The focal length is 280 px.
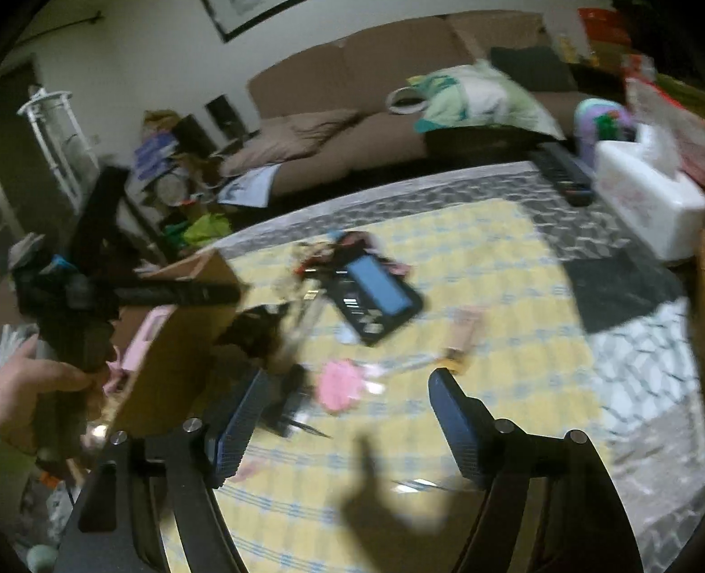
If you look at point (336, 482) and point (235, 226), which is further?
point (235, 226)

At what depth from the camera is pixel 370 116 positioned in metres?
1.124

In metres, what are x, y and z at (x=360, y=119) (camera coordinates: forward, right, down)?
(1.217, 0.043, -0.839)

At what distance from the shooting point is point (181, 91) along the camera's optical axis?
1282 millimetres

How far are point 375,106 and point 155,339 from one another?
1398 mm

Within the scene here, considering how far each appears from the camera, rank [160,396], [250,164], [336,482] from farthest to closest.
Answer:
[250,164] > [160,396] > [336,482]

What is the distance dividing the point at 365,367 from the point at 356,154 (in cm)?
84.3

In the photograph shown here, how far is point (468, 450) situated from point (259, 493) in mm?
202

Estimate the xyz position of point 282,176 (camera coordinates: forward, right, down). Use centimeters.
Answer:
(96.7, -26.0, -41.4)

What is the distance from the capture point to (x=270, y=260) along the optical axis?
0.441 metres

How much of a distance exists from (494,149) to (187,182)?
163.1 centimetres

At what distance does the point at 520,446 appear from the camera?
59 millimetres

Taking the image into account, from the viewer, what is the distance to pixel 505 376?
182 millimetres

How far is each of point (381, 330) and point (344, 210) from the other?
0.288 m

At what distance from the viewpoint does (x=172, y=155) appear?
135.6 cm

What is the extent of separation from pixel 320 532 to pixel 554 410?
193 millimetres

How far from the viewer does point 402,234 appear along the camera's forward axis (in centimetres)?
36.6

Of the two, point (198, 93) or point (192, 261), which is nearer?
point (192, 261)

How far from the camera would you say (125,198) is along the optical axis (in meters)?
0.984

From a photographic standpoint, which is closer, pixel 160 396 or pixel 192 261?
pixel 160 396

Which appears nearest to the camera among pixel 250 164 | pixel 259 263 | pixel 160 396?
pixel 160 396

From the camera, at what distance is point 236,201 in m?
1.055

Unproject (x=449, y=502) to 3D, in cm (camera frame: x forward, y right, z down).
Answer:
(13.4, 6.5, 14.2)
